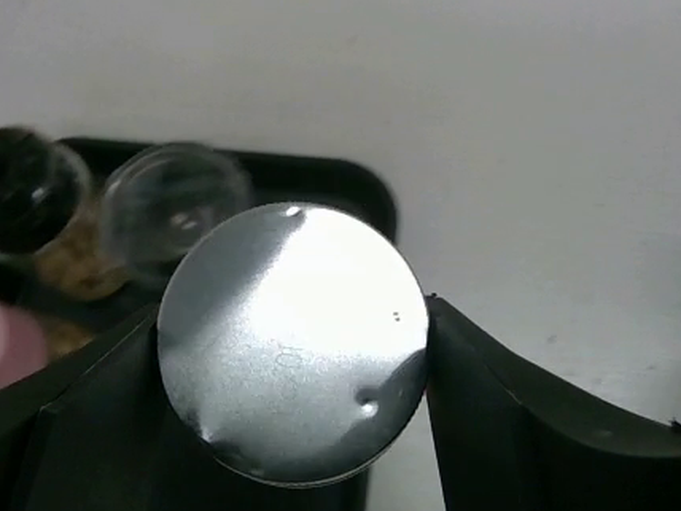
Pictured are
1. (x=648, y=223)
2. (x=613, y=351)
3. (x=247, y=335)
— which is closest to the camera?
(x=247, y=335)

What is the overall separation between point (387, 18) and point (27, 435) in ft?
1.330

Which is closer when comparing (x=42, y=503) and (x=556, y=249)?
(x=42, y=503)

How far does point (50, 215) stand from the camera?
28.5cm

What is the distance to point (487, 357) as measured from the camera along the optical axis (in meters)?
0.104

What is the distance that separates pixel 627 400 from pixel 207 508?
228mm

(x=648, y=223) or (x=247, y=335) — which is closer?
(x=247, y=335)

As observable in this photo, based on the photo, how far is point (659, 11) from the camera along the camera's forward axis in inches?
16.43

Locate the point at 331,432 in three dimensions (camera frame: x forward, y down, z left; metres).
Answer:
(0.120, 0.034, 0.002)

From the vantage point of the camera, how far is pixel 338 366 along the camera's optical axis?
123 millimetres

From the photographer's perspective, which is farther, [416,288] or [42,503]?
[416,288]

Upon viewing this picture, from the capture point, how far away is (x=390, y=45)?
42.1 cm

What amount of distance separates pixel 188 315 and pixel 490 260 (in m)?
0.269

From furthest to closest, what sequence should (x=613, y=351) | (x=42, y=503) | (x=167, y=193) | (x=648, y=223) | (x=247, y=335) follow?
(x=648, y=223), (x=613, y=351), (x=167, y=193), (x=247, y=335), (x=42, y=503)

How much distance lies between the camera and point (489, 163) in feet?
1.268

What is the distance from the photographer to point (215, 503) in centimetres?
32.9

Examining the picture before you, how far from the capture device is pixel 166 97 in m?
0.417

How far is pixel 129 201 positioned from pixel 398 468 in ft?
0.638

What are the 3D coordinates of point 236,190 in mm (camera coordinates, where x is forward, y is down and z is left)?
(244, -26, 41)

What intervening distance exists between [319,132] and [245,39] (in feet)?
0.307

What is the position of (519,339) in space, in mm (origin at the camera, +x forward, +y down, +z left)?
(350, 46, -98)

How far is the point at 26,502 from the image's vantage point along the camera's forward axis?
74 mm

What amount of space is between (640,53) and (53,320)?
40.6 cm
